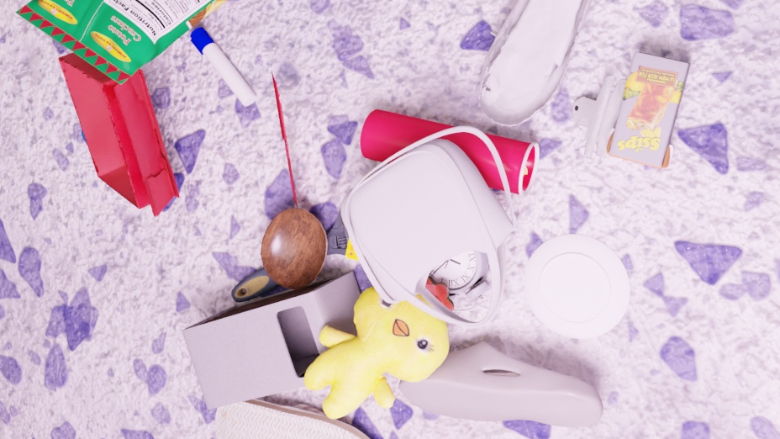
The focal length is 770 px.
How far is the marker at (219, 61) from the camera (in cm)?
111.6
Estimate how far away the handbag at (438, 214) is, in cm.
91.0
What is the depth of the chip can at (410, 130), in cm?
98.0
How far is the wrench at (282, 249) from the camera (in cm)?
110.1
